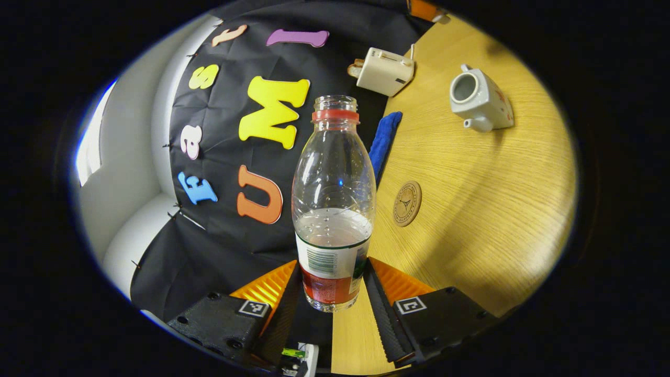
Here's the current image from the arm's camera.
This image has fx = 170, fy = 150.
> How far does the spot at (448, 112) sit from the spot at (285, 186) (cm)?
68
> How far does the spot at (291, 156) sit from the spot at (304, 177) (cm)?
64
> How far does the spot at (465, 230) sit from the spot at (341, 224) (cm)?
16
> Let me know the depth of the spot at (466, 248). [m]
0.13
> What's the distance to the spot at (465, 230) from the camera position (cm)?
15
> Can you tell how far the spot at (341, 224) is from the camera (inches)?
4
